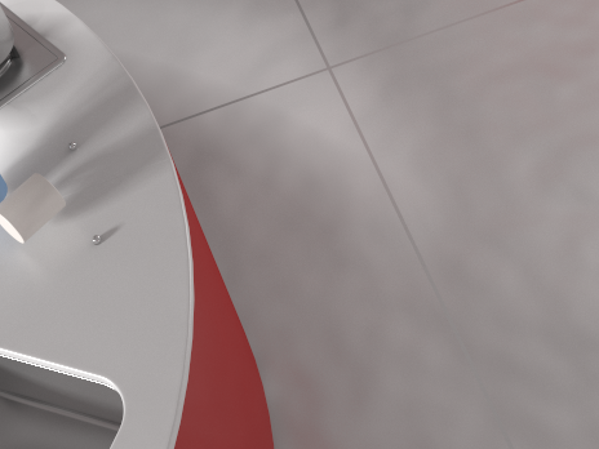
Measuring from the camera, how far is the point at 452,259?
9.71 ft

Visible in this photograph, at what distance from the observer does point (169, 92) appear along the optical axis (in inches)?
137

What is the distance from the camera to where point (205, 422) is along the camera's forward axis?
2.00m

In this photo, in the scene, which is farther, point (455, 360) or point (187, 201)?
point (455, 360)

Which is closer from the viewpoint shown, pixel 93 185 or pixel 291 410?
pixel 93 185

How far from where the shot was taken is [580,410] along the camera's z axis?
8.75 ft

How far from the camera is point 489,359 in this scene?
9.12ft

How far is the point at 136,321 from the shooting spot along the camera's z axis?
196 centimetres

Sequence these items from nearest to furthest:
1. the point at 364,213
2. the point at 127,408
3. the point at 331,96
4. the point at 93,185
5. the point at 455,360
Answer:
the point at 127,408
the point at 93,185
the point at 455,360
the point at 364,213
the point at 331,96

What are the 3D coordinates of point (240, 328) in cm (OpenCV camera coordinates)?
(-13, 23, 260)

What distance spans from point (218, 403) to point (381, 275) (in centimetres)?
96

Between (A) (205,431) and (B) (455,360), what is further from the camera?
(B) (455,360)

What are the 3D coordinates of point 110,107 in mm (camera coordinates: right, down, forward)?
(-369, -229, 2255)

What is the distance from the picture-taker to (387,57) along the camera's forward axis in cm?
341

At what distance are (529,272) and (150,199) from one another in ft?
3.87

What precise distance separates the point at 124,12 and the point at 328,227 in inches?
44.7

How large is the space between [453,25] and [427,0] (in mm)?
138

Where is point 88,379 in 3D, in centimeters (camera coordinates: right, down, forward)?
(-35, 26, 194)

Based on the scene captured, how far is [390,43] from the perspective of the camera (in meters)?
3.44

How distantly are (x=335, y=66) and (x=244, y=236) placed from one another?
64 centimetres

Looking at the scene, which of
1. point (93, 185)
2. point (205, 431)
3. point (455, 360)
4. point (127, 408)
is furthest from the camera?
point (455, 360)

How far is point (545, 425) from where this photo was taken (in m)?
2.66

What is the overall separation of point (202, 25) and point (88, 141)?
1.48 meters
